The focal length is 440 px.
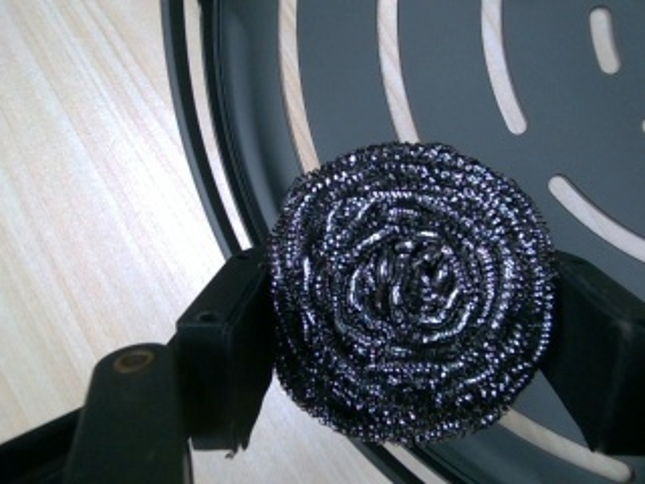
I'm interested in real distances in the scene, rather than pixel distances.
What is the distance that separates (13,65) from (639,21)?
0.837 ft

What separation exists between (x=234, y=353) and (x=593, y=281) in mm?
64

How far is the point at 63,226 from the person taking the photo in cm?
19.6

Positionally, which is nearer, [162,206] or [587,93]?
[587,93]

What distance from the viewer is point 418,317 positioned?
0.073 meters

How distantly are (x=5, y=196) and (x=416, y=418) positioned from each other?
205 millimetres

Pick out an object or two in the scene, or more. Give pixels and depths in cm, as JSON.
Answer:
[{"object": "dark grey corner shower caddy", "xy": [579, 91], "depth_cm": 15.5}]

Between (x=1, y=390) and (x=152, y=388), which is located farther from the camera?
(x=1, y=390)

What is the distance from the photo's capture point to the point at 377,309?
0.073 m

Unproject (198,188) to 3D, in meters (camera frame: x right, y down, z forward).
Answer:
(-0.050, -0.022, 0.184)

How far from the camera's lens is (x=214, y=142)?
183 mm

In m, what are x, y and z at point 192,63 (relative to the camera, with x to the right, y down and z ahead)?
(-0.053, -0.074, 0.185)

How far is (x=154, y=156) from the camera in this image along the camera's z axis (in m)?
0.188

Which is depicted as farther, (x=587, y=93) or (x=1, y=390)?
(x=1, y=390)

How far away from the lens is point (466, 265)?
7.2 centimetres

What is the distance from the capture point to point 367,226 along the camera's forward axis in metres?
0.074

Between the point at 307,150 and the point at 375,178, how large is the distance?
10.5 cm

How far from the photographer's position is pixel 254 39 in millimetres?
178
